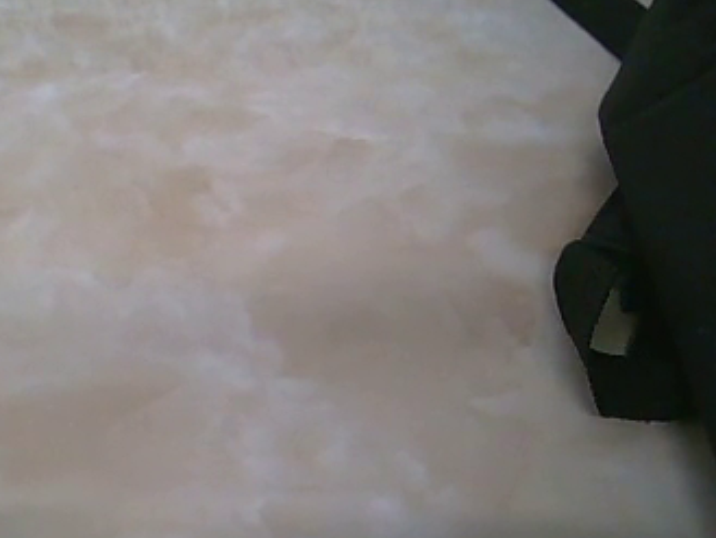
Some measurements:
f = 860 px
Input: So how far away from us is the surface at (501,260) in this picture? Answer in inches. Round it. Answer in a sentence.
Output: The camera is separated from the surface at (501,260) by 9 inches.
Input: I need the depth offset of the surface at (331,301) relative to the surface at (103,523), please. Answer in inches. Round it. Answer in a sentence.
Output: How much farther the surface at (331,301) is than the surface at (103,523) from the camera: 2 inches.
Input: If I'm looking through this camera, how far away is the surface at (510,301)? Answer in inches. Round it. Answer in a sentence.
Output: The distance from the camera to the surface at (510,301) is 9 inches.
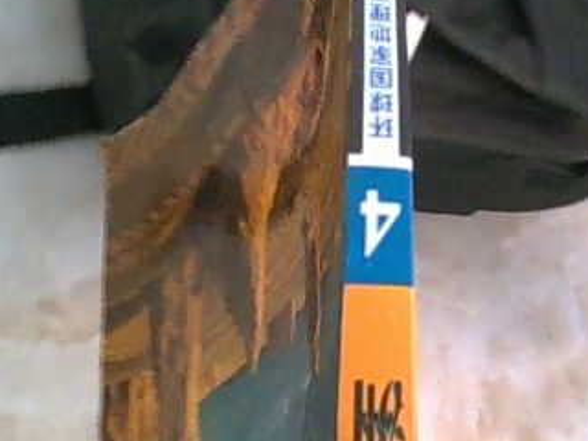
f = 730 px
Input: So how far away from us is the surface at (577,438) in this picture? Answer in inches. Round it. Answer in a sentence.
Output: The camera is separated from the surface at (577,438) by 18 inches.
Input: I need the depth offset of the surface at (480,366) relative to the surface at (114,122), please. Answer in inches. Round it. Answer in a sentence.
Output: How much farther the surface at (480,366) is than the surface at (114,122) from the camera: 5 inches.
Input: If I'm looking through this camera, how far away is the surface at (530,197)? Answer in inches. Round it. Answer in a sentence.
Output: The distance from the camera to the surface at (530,197) is 16 inches.
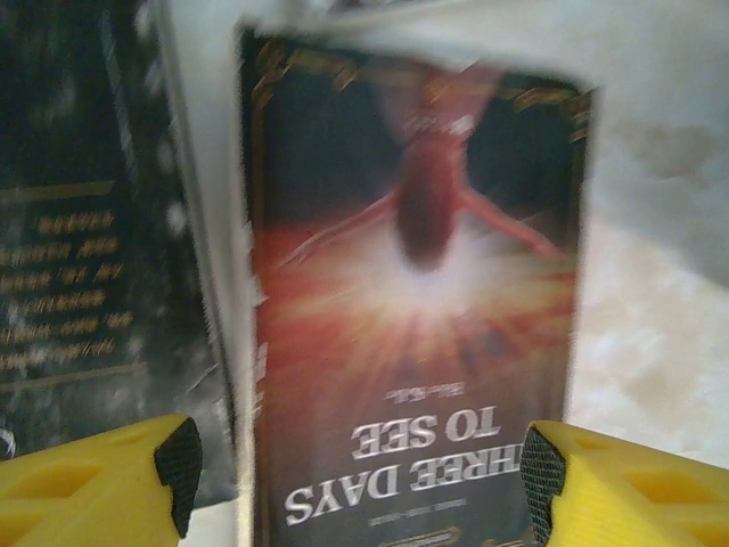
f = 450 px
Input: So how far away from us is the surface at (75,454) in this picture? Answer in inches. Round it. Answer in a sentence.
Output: The camera is separated from the surface at (75,454) by 3 inches.
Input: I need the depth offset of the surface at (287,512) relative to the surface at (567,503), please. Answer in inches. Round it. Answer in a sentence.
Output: How much farther the surface at (287,512) is than the surface at (567,503) from the camera: 4 inches.
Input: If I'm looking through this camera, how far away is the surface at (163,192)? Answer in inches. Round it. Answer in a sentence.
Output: The distance from the camera to the surface at (163,192) is 5 inches.
